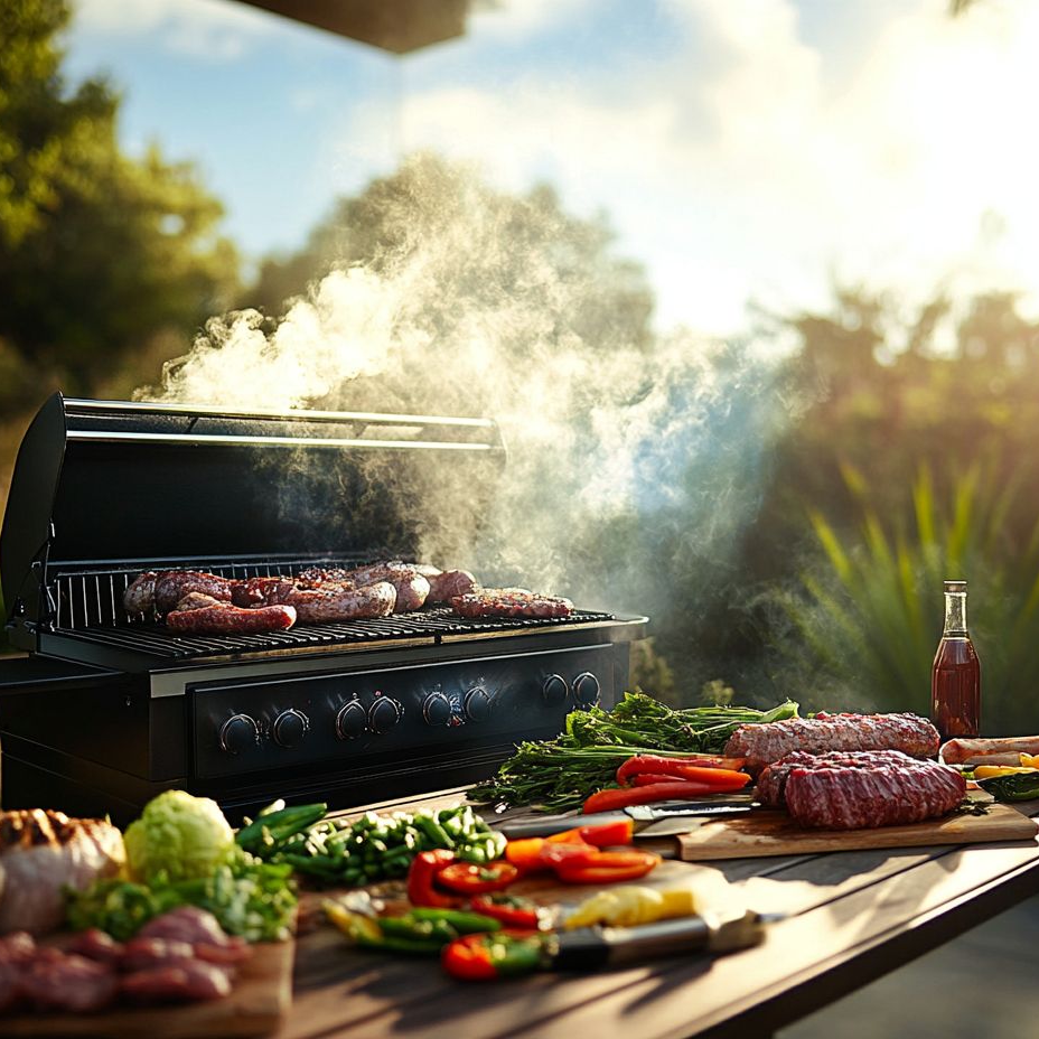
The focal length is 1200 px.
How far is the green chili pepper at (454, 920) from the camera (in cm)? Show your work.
Endpoints: (415, 920), (501, 926)
True size ≈ 11.8 cm
Size in the image = √((501 − 415)² + (926 − 920)²) = 86 px
Distance from the camera = focal length × true size ÷ size in the image = 1200 × 11.8 ÷ 86 = 164.7 cm
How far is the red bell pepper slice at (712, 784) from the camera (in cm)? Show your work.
Endpoints: (637, 775), (749, 782)
True size ≈ 22.4 cm
Size in the image = √((749 − 637)² + (782 − 775)²) = 112 px
Distance from the camera = focal length × true size ÷ size in the image = 1200 × 22.4 ÷ 112 = 240.0 cm
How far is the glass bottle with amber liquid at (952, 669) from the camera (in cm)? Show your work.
Endpoints: (956, 579), (955, 737)
True size ≈ 37.4 cm
Size in the image = √((956 − 955)² + (737 − 579)²) = 158 px
Distance from the camera = focal length × true size ÷ size in the image = 1200 × 37.4 ÷ 158 = 284.1 cm
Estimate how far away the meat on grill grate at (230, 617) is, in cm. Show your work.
Endpoints: (165, 619), (296, 619)
True size ≈ 36.9 cm
Size in the image = 296 − 165 = 131 px
Distance from the camera = focal length × true size ÷ size in the image = 1200 × 36.9 ÷ 131 = 338.0 cm
